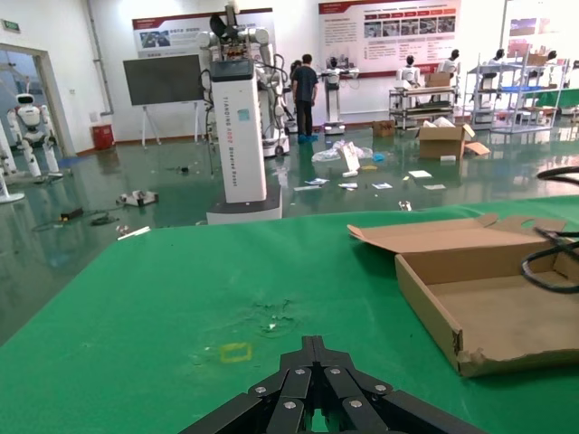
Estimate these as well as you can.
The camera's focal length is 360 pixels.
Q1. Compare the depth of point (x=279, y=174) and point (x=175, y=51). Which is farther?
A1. Point (x=175, y=51).

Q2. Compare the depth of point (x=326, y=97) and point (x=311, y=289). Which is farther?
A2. Point (x=326, y=97).

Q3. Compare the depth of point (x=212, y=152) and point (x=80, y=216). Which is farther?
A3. Point (x=212, y=152).

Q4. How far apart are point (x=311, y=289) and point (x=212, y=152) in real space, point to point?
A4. 5.4 meters.

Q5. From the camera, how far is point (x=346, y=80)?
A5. 6.3 meters.

